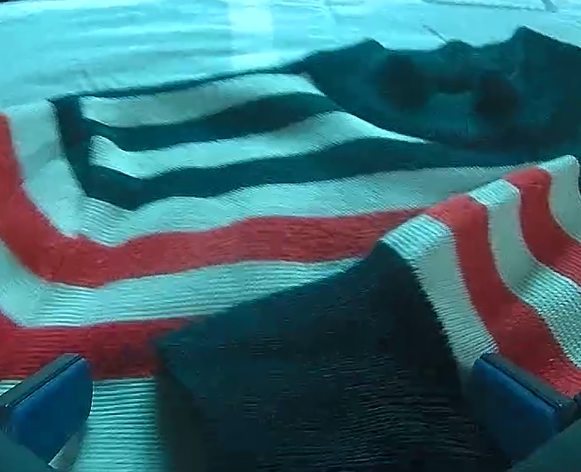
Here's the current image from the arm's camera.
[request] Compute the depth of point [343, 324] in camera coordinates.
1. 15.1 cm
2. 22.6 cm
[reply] 1
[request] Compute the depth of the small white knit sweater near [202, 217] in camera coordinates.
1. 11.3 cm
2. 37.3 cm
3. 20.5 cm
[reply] 3
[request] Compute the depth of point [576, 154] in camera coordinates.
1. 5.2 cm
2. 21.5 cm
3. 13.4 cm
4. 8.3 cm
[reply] 2
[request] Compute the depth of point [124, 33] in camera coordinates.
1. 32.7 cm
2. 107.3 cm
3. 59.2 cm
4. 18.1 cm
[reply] 1
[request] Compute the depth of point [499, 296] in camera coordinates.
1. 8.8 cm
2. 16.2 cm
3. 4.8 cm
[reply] 2
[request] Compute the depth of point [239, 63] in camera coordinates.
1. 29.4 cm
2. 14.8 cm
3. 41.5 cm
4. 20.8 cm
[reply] 1
